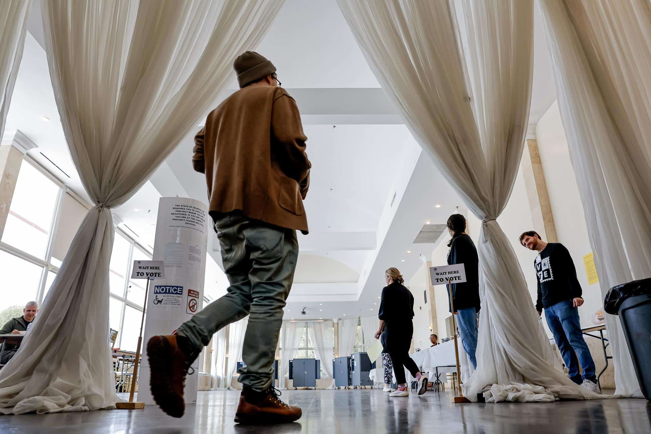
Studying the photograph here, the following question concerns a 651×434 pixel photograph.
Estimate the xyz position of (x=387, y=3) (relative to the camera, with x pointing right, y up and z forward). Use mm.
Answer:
(447, 1534, 2982)

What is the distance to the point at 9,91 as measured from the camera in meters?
2.61

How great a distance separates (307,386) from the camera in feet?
59.2

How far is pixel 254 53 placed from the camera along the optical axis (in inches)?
77.0

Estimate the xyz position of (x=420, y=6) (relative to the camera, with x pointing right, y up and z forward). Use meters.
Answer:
(0.68, 1.50, 2.95)

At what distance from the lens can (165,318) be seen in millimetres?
2973

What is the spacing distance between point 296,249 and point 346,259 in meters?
14.4

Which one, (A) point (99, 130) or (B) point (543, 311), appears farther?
(B) point (543, 311)

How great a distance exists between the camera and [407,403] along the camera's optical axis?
257cm

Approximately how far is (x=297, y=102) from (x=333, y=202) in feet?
17.0

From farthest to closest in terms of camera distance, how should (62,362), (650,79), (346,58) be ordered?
1. (346,58)
2. (650,79)
3. (62,362)

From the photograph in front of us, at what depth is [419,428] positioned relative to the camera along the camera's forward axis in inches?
45.7

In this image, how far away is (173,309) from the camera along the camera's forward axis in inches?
118

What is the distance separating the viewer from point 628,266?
237cm

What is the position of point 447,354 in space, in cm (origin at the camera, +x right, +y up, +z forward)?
(174, -197, 595)

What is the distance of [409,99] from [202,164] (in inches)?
62.5

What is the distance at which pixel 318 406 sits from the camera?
246 centimetres

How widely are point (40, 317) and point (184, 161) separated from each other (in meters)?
5.54

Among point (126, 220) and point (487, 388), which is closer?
point (487, 388)

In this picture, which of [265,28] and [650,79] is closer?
[650,79]

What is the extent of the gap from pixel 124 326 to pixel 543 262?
955 centimetres

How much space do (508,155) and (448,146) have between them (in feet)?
1.36

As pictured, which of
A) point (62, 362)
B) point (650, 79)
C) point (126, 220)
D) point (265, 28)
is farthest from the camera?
point (126, 220)
